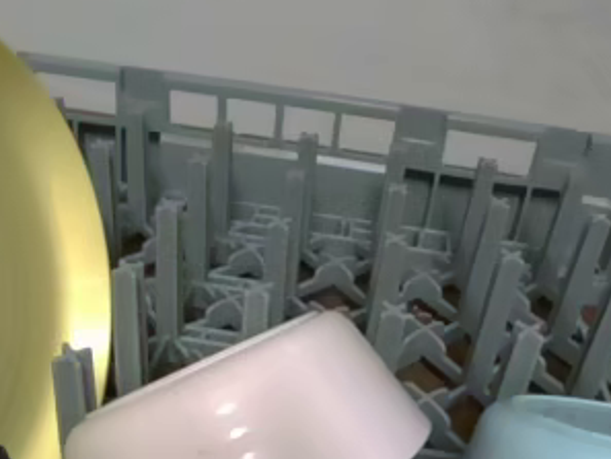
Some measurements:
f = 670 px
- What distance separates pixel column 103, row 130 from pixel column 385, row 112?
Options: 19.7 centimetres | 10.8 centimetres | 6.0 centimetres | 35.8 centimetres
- 19.7 centimetres
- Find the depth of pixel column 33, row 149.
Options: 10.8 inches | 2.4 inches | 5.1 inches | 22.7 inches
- 10.8 inches
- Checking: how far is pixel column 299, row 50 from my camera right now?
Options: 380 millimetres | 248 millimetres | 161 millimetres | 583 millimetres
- 583 millimetres
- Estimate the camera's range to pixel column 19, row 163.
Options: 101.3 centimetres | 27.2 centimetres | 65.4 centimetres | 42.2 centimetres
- 27.2 centimetres
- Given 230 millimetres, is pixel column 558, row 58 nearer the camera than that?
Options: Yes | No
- No
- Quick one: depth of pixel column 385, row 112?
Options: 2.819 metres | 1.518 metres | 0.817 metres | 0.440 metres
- 0.440 metres
